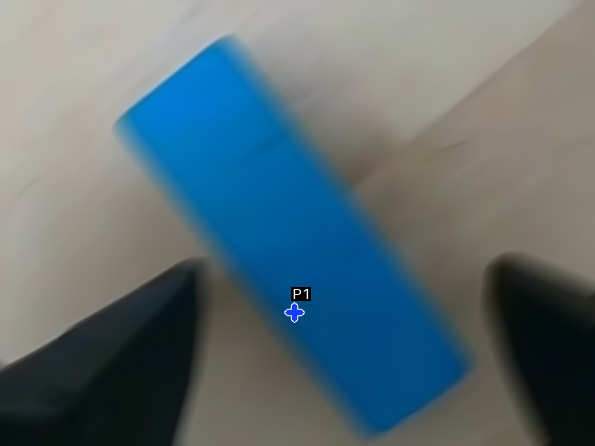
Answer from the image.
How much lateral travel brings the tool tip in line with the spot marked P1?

Approximately 0.9cm left.

